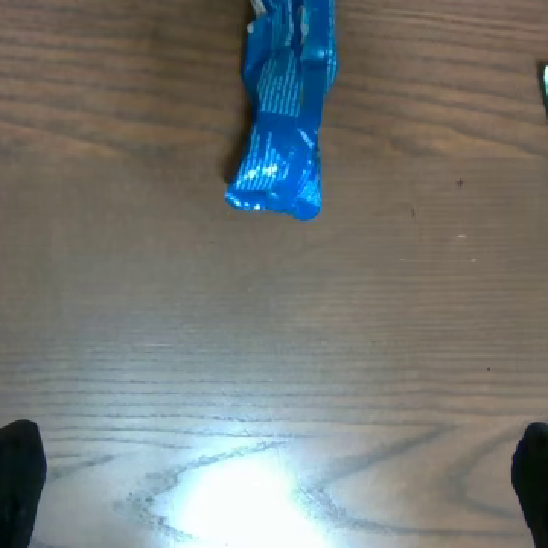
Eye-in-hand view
Your fingertips get to the blue packet located at (x=291, y=44) if you move the hand 8 millimeters to the right, 66 millimeters up and 239 millimeters forward.
